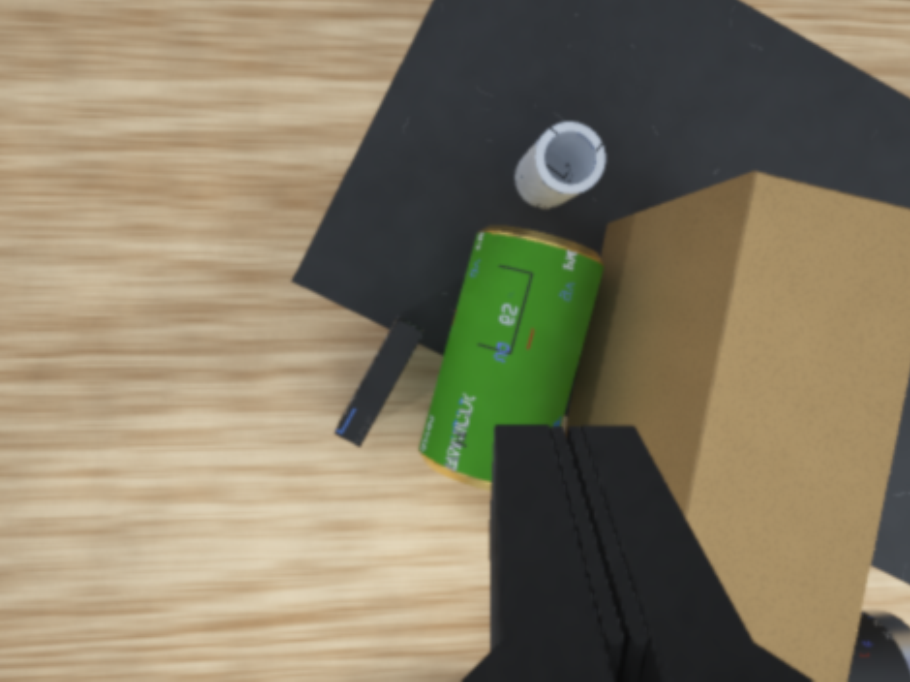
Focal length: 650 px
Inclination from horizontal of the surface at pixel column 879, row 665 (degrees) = 40
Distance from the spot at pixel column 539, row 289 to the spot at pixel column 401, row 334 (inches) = 2.8
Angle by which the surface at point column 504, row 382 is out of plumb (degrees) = 79
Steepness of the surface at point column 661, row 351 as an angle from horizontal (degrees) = 90
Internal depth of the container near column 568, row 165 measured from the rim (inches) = 1.9
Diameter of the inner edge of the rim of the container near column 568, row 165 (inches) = 1.0
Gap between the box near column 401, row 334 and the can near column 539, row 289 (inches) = 0.5
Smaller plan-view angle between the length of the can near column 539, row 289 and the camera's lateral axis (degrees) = 75
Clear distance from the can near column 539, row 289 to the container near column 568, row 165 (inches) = 0.9
